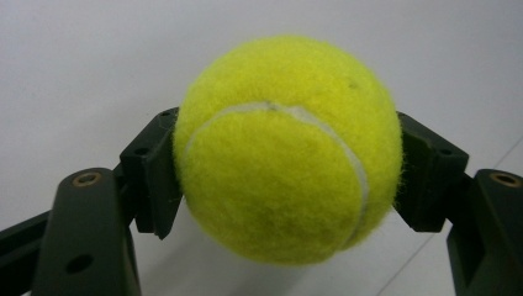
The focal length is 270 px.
The tennis ball at (288, 142) measures 2.6 inches across.
Seen from the camera, the tennis ball at (288, 142) lies at a depth of 2.4 inches.
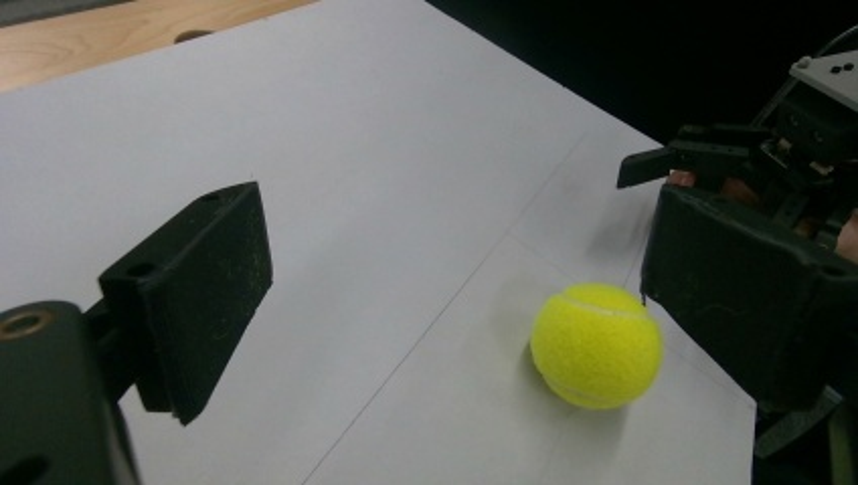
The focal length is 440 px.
The fuzzy yellow-green tennis ball at (597, 336) measures 2.5 inches across.
Seen from the camera, the fuzzy yellow-green tennis ball at (597, 336) lies at a depth of 8.4 inches.
